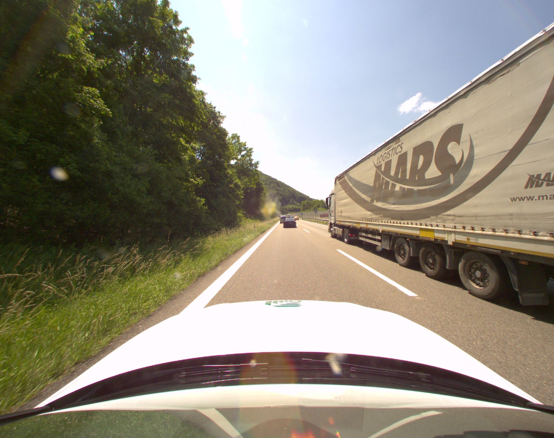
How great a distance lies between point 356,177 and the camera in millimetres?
10480

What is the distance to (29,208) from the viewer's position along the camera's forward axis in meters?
6.52

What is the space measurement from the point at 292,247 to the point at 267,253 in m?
1.96

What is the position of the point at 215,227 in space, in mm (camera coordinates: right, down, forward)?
(-4828, 625, 17939)

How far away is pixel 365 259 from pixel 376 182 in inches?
112

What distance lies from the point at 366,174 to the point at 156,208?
858cm

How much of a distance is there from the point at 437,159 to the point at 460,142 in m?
0.70

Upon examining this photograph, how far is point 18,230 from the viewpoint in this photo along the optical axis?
6.36 m

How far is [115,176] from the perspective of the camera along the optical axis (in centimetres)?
785

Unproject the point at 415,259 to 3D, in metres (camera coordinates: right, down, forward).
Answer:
(3.76, 1.07, 6.07)

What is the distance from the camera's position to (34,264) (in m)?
4.98

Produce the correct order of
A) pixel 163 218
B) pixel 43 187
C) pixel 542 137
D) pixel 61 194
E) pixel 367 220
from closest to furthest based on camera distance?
pixel 542 137 < pixel 43 187 < pixel 61 194 < pixel 367 220 < pixel 163 218

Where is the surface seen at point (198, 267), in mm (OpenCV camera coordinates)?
(-2116, 1307, 6170)

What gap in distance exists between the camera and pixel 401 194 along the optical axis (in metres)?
6.53

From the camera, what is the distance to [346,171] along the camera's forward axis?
11.9 m

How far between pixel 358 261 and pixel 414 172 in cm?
320

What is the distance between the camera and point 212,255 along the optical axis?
7.57 meters

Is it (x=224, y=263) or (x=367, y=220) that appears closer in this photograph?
(x=224, y=263)

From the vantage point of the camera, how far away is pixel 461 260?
4521mm

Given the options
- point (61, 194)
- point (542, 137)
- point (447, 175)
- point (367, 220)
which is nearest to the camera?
point (542, 137)

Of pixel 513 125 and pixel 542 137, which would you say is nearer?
pixel 542 137

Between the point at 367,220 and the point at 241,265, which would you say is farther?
the point at 367,220

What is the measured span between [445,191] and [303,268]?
394 centimetres
